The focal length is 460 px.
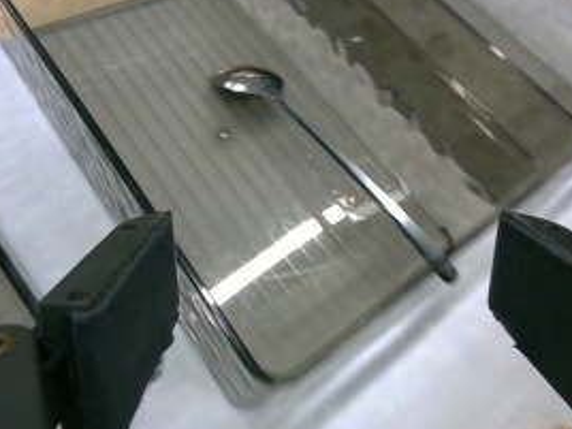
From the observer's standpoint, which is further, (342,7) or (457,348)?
(342,7)

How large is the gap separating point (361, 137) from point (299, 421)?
0.539 feet

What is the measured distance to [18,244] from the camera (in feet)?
0.703

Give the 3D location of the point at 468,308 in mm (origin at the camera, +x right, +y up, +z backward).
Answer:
(97, -50, -244)

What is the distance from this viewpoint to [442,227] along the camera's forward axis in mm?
261

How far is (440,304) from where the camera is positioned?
24.2 cm

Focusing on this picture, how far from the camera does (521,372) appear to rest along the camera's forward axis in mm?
232

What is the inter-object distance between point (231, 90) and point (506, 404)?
0.735ft

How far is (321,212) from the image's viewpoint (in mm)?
253

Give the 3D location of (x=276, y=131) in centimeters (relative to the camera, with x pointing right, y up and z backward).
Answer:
(-0.5, 5.0, -27.4)

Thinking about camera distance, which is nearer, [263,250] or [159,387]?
[159,387]

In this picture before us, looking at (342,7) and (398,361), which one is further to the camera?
(342,7)

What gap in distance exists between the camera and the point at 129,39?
28.7 cm

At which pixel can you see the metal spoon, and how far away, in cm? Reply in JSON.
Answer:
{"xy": [378, 195], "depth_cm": 26.2}

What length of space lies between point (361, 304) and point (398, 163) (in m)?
0.089

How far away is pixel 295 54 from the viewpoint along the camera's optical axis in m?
0.300

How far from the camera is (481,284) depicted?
0.252 meters

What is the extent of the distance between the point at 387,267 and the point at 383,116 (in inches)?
3.52
